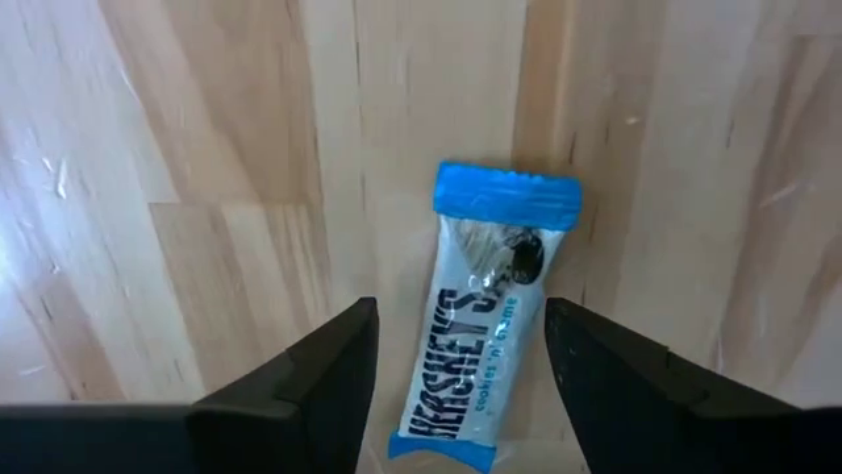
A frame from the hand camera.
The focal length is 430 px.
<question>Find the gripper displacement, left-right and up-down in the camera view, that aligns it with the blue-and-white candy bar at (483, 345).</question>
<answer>right: 0.5 cm / down: 0.9 cm</answer>
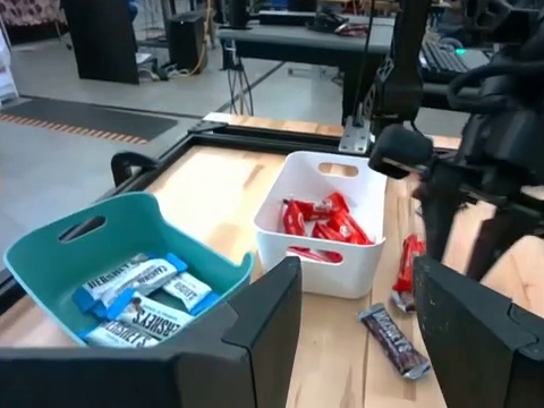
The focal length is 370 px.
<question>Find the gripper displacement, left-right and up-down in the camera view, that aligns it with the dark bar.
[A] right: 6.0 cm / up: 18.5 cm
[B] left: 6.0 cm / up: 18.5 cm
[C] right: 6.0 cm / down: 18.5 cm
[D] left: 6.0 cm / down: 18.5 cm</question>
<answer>C</answer>
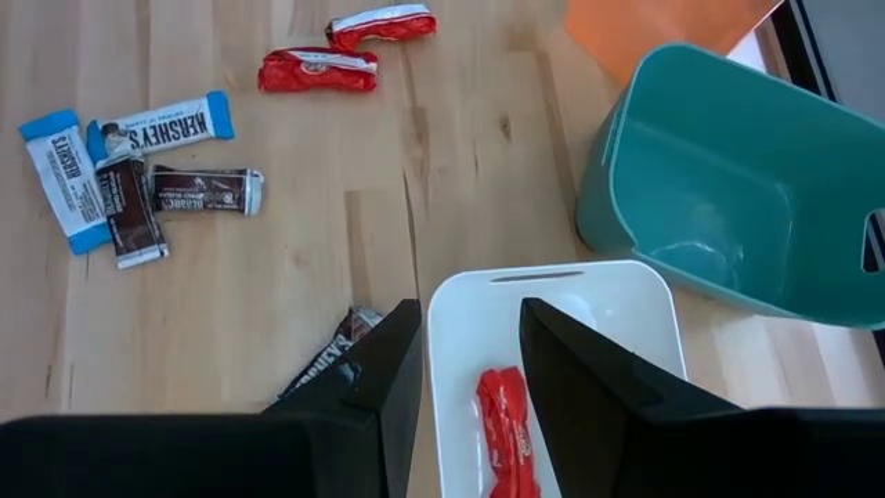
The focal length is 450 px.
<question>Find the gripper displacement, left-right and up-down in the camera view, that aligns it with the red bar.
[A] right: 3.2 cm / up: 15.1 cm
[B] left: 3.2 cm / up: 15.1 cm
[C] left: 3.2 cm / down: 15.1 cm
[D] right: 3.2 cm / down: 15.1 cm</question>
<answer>D</answer>
